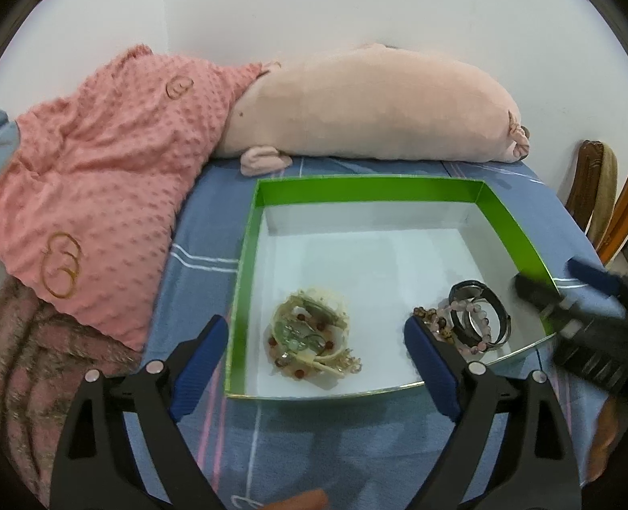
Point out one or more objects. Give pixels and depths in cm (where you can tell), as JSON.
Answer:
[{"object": "long pale pink plush pillow", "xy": [375, 108], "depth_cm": 33.0}, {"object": "white floor", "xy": [368, 283], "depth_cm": 24.6}, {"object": "coral dotted blanket", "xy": [102, 164]}]

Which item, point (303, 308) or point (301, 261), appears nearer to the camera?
point (303, 308)

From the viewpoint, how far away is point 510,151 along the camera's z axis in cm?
37.9

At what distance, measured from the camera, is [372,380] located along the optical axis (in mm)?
182

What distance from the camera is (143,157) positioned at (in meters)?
0.26

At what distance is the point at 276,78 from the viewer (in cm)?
36.6

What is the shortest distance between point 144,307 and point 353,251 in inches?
9.13

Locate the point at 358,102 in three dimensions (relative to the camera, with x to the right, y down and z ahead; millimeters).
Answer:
(70, -240, 332)

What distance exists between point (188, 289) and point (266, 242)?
0.340 ft

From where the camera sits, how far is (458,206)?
0.885ft

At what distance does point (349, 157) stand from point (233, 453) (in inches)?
17.03

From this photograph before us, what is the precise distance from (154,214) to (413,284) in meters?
0.31

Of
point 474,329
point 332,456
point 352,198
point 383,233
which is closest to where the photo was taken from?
point 332,456

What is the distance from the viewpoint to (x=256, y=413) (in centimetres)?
16.5

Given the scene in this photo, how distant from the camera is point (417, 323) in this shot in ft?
0.32

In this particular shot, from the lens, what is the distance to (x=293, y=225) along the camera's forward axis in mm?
287

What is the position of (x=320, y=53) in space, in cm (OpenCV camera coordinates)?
(1.4, -46.8, 43.5)

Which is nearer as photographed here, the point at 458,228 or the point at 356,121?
the point at 458,228
